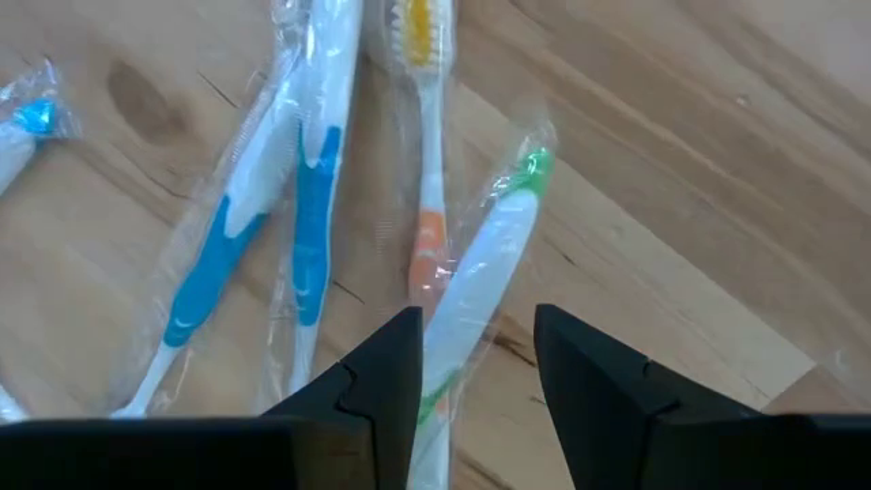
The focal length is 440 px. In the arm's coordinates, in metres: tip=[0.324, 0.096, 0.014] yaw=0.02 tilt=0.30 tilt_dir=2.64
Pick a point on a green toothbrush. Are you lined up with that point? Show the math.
Green toothbrush: pixel (483, 272)
Going straight down, the gripper lands at: (498, 294)
Gap right in the image ≈ -0.004 m
Gap up in the image ≈ 0.006 m
Image right, in the arm's axes = (cos(yaw), sin(yaw)) = (cos(0.02), sin(0.02)) = (1.000, 0.020)
Image up, in the arm's axes = (-sin(yaw), cos(yaw)) = (-0.020, 1.000)
Move = gap right × image right + gap up × image up = -0.004 × (1.000, 0.020) + 0.006 × (-0.020, 1.000) = (-0.004, 0.006) m
Goal = tip + move = (0.324, 0.096) + (-0.004, 0.006) = (0.320, 0.102) m
Length of the move = √((-0.004)² + 0.006²) = 0.007 m
Lined up (within 0.02 m)? 0.007 < 0.02, so yes
